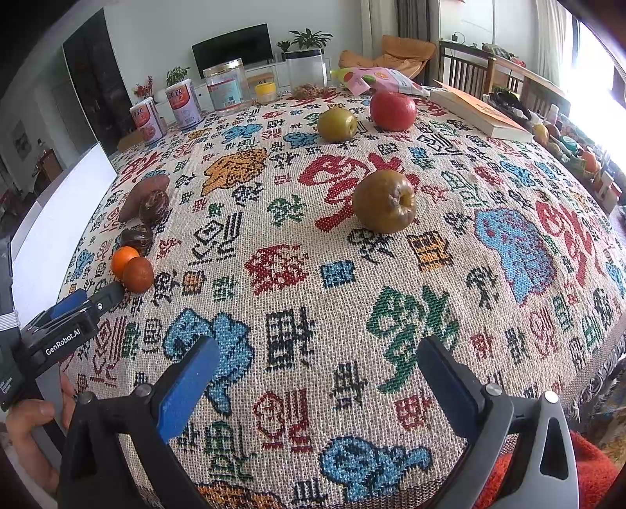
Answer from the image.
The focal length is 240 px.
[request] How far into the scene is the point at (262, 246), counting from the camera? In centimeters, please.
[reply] 19.0 cm.
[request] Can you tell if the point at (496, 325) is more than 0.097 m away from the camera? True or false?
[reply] True.
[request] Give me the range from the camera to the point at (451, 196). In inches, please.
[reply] 8.0 in.
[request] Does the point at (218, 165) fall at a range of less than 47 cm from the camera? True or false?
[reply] True.
